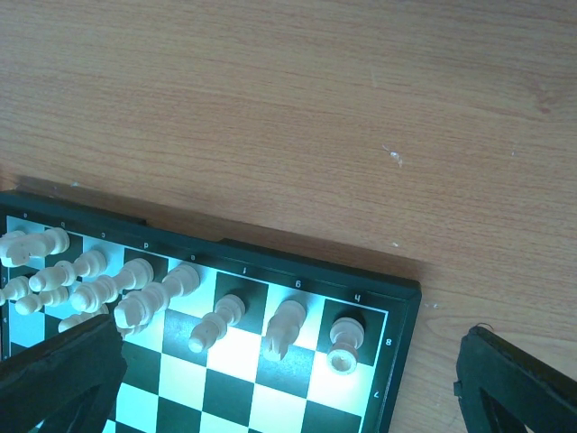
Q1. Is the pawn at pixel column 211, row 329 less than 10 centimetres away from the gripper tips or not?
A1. Yes.

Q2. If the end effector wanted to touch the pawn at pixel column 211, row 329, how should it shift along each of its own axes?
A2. 3.9 centimetres left, 5.1 centimetres down and 5.7 centimetres forward.

